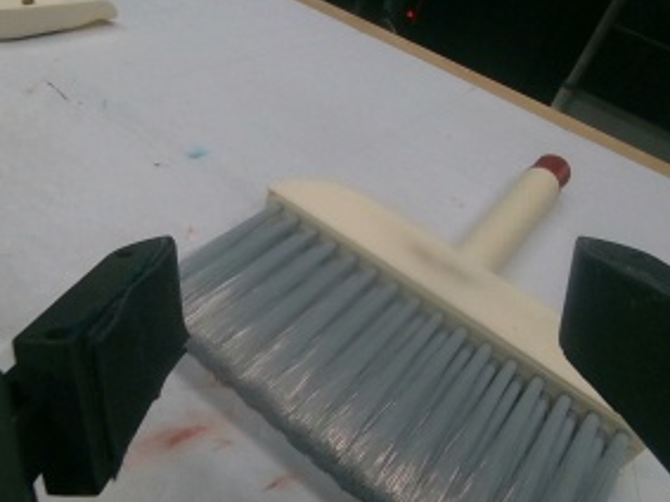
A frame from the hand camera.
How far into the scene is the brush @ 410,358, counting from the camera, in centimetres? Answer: The depth is 17 cm.
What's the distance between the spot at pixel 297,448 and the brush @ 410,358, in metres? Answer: 0.05 m
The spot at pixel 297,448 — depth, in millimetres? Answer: About 149 mm from the camera.
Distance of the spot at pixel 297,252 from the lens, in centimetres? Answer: 19 cm.
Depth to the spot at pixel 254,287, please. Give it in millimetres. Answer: It's about 176 mm away.
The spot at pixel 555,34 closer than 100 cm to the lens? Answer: No.
